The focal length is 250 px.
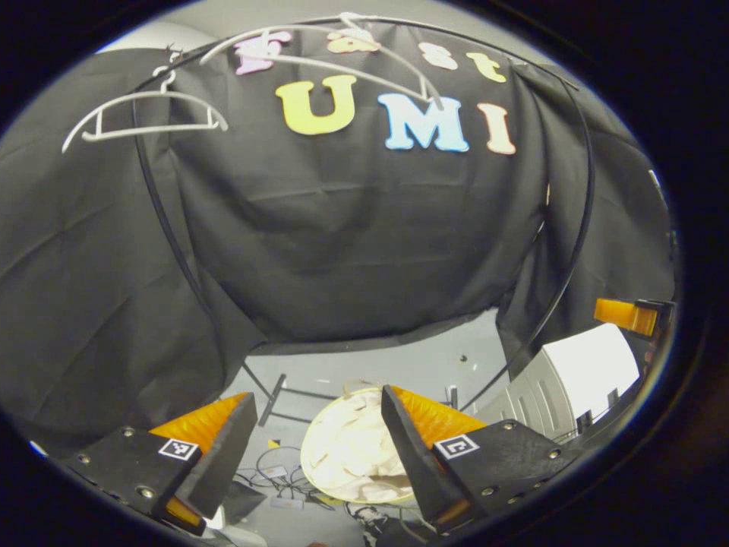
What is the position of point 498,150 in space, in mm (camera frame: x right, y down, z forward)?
(662, -630, 866)

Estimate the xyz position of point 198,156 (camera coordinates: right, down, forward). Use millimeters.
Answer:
(-641, -557, 707)

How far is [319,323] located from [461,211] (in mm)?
986

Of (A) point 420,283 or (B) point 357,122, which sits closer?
(B) point 357,122

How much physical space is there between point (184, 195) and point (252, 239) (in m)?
0.39

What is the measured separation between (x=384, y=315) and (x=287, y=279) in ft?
1.92

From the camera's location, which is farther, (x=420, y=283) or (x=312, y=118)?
(x=420, y=283)

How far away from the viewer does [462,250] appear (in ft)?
3.82

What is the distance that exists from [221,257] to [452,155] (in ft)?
3.77

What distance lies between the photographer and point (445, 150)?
850 millimetres

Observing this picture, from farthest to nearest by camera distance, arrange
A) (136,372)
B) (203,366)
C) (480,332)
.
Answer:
1. (480,332)
2. (203,366)
3. (136,372)

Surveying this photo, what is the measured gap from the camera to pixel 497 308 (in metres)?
1.59

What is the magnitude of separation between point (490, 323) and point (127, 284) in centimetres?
199.5

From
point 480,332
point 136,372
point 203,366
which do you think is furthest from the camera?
point 480,332

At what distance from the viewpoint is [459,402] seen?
3.469 feet

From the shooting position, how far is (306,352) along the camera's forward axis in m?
1.42

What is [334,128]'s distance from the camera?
767 mm

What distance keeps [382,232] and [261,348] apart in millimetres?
1163

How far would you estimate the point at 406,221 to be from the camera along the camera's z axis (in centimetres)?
101.5

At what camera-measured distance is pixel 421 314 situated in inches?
54.88

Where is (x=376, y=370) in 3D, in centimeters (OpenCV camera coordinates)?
(8.8, 62.3, 129.1)

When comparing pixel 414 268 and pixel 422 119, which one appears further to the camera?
pixel 414 268

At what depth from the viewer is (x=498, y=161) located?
2.981 ft
